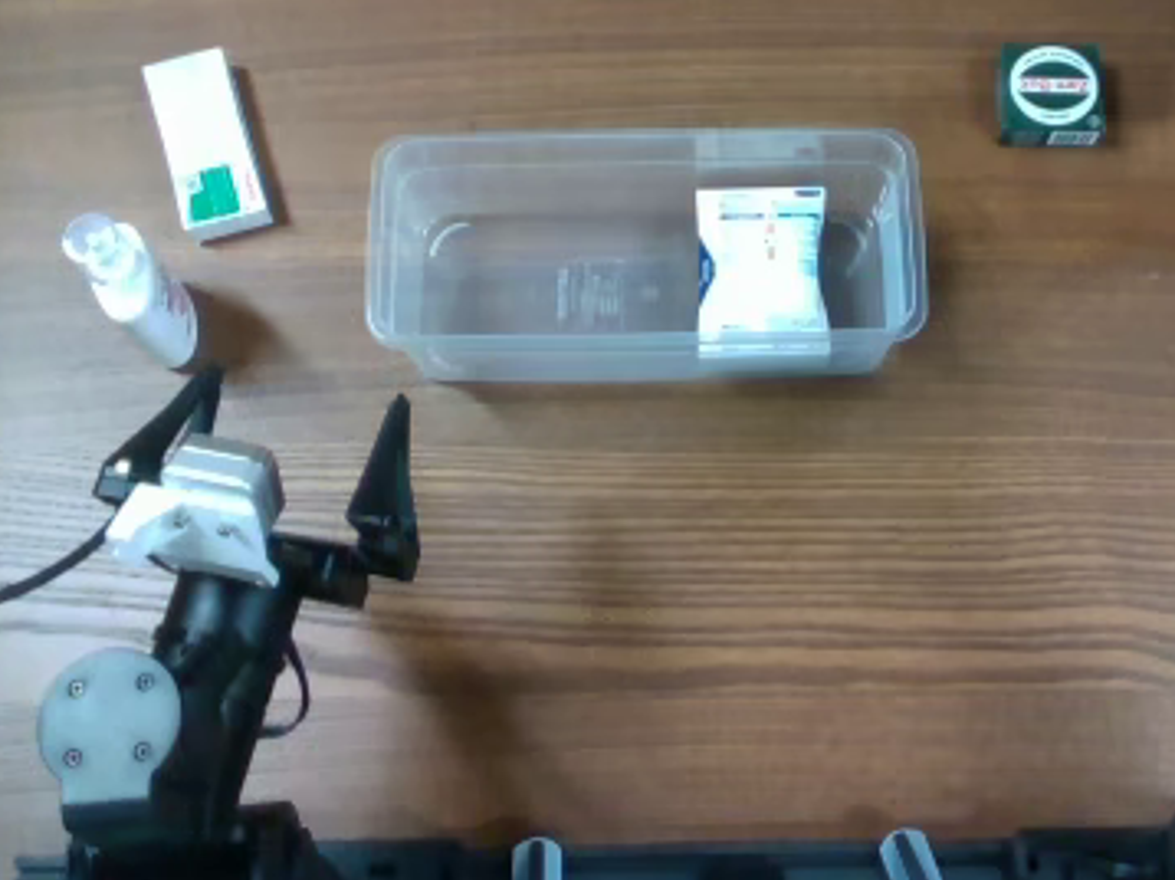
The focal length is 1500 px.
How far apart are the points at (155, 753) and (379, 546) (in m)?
0.148
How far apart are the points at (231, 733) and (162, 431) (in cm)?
14.8
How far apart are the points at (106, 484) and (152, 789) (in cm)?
16.9
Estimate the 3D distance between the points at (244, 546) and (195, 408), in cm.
9.6
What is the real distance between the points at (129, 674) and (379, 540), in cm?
13.6
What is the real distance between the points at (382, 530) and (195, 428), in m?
0.133
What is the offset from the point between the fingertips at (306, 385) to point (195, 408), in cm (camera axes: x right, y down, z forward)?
-5.6, 1.2, 0.3
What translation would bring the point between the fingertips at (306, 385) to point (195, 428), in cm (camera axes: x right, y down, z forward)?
-5.6, 2.1, 0.2
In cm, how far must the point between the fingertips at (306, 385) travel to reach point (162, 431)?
7.2
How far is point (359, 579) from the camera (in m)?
0.720
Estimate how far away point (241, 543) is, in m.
0.688
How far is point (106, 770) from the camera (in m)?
0.580
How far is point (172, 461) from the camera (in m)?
0.748
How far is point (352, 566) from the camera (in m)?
0.723
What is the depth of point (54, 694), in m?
0.591
